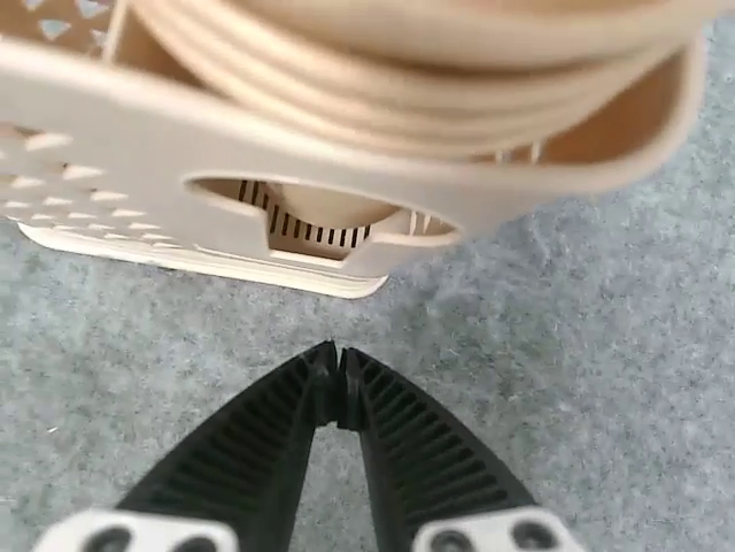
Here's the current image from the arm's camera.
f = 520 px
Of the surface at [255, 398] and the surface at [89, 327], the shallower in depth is the surface at [255, 398].
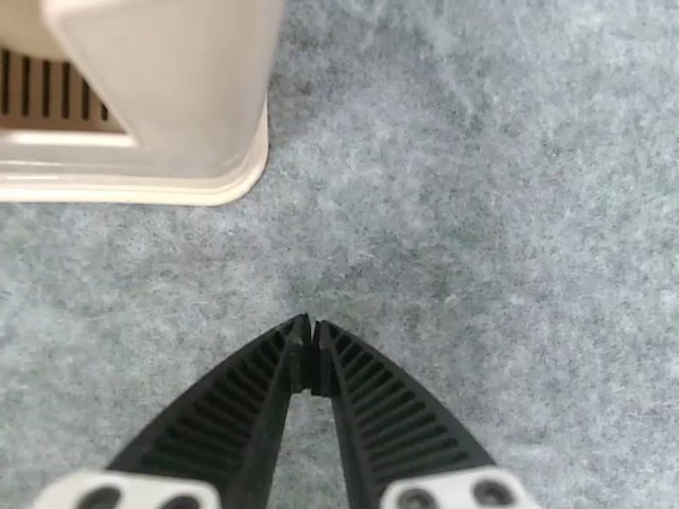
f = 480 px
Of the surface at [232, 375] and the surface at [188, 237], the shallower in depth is the surface at [232, 375].
